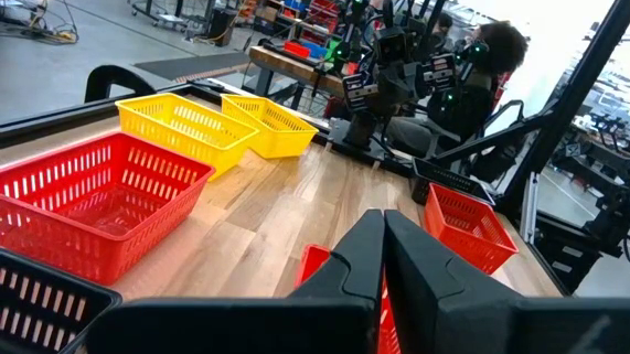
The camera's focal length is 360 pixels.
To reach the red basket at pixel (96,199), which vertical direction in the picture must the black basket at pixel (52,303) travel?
up
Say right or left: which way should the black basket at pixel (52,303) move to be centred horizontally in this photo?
right
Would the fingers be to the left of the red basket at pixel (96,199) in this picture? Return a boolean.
false
